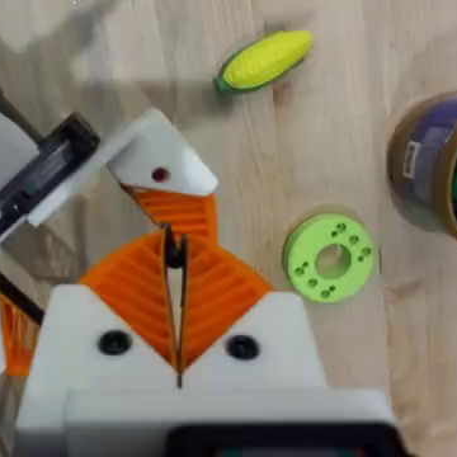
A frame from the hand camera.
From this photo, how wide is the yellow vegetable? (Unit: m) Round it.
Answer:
0.03 meters.
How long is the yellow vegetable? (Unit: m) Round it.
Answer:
0.09 meters.
